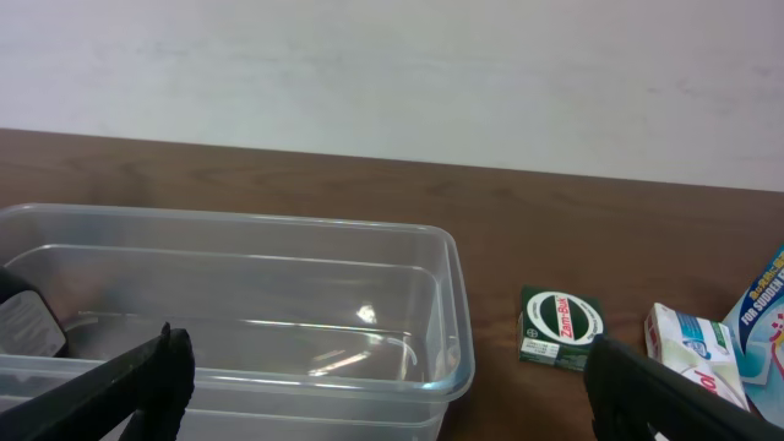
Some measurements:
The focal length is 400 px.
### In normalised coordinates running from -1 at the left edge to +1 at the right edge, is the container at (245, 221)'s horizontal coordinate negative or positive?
negative

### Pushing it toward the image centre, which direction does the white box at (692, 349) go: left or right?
left

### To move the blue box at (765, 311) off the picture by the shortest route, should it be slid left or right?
right

